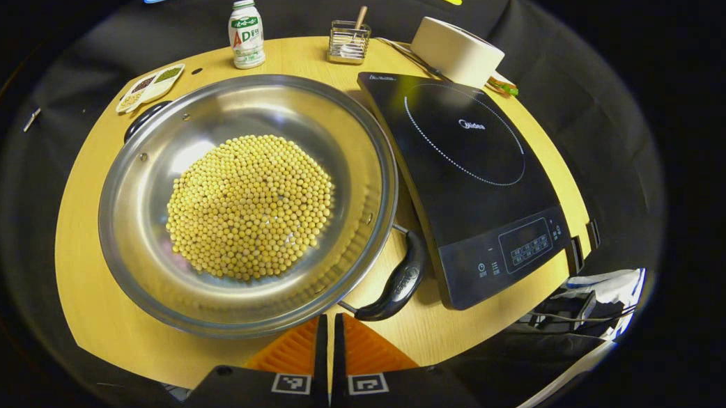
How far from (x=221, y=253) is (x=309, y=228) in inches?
3.47

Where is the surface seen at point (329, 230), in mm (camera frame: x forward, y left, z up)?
(199, 30, -27)

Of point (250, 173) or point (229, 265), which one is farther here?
point (250, 173)

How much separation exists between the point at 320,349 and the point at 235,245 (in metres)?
0.138

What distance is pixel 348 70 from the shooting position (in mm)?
371

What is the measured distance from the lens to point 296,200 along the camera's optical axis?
0.677ft

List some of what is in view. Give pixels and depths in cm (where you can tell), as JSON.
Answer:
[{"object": "wooden table", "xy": [94, 294]}, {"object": "black induction cooktop", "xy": [470, 176], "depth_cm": 22.7}]

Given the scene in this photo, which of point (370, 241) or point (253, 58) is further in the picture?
point (253, 58)

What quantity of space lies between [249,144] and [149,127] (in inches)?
4.77

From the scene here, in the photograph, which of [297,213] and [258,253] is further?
[297,213]

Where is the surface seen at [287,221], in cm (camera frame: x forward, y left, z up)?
(19.6, 6.9, -1.8)

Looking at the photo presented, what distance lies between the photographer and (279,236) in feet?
0.620

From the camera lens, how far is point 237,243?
176 millimetres

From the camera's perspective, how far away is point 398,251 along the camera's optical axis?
0.753ft

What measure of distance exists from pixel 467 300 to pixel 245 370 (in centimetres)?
18.2

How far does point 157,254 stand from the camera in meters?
0.135

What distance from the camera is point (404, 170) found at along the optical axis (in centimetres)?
22.0

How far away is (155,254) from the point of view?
133 mm
